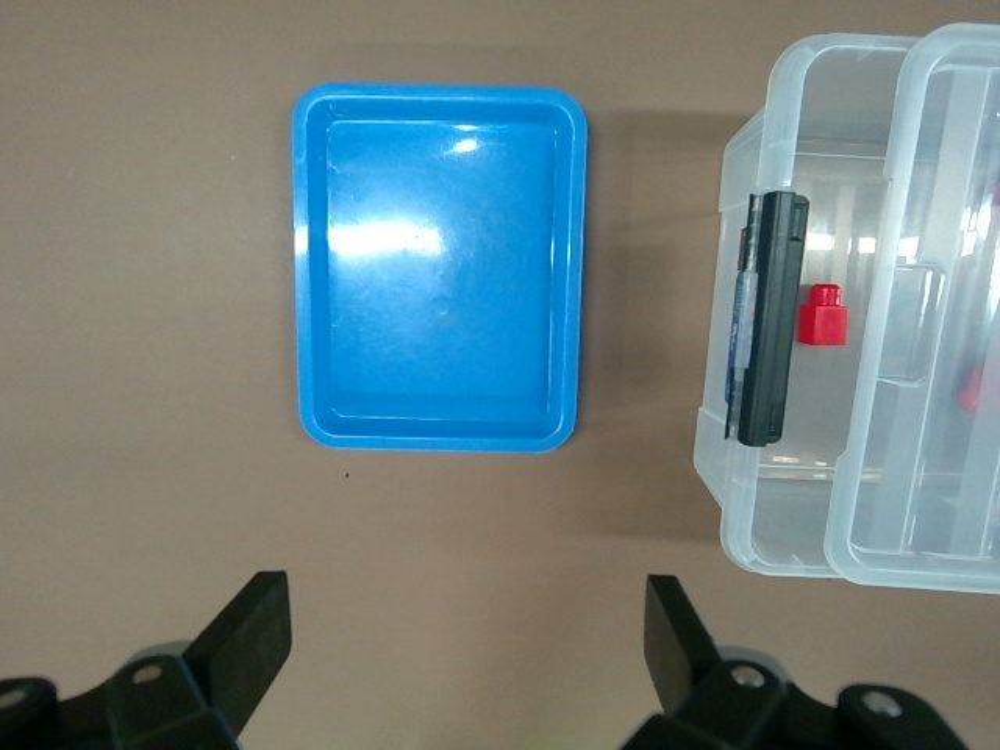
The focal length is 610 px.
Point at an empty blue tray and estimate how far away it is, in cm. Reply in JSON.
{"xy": [313, 280], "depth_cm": 56.4}
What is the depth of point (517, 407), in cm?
60.5
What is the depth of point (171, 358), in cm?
59.4
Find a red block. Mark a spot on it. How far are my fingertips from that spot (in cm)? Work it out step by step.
Where the fingertips would meet: pixel (466, 610), depth ~ 16.4 cm
Red block: pixel (821, 314), depth ~ 55.3 cm
Forward = object depth - fingertip depth = 55.3 - 16.4 = 38.9 cm
Right of the fingertips ~ 30.1 cm
Down from the fingertips ~ -12.4 cm
Straight-line distance = sqrt(forward**2 + right**2 + down**2) = sqrt(38.9**2 + 30.1**2 + (-12.4)**2) = 50.7 cm
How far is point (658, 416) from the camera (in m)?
0.609
